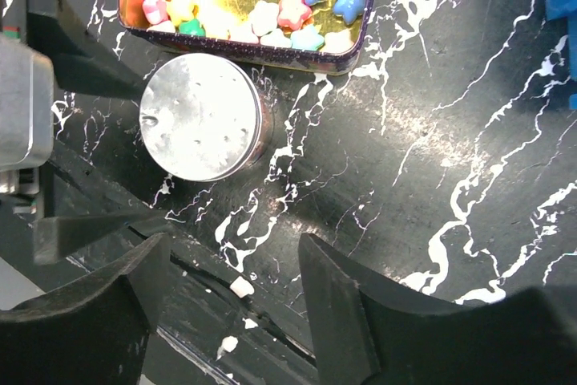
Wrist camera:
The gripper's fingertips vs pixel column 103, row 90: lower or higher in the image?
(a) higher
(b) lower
b
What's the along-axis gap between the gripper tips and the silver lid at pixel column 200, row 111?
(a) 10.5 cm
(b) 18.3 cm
a
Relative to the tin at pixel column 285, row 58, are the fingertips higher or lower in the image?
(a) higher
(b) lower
b
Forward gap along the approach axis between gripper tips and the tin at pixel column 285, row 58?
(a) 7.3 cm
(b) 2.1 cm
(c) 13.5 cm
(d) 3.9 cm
c
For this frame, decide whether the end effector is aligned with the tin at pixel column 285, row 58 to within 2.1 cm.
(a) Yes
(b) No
b
